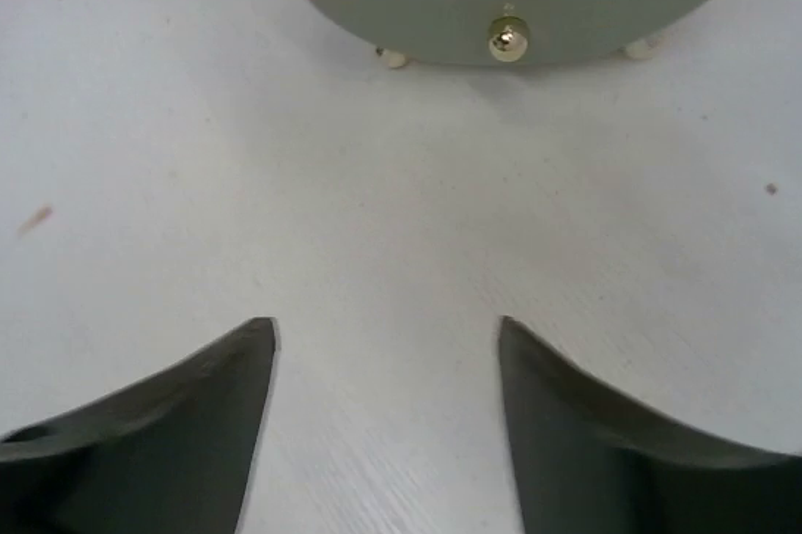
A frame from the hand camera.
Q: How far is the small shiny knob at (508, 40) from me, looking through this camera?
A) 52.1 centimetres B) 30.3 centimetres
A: B) 30.3 centimetres
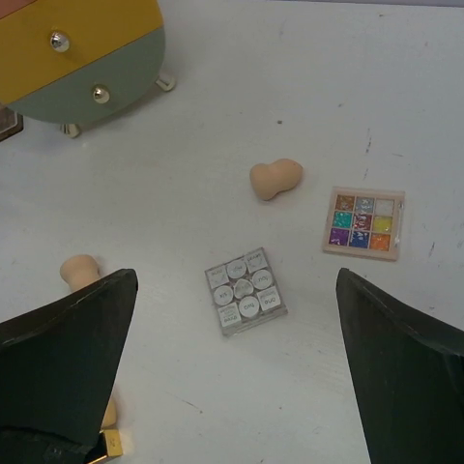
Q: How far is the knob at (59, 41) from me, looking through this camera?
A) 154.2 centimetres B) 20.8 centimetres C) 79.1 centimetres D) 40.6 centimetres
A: D) 40.6 centimetres
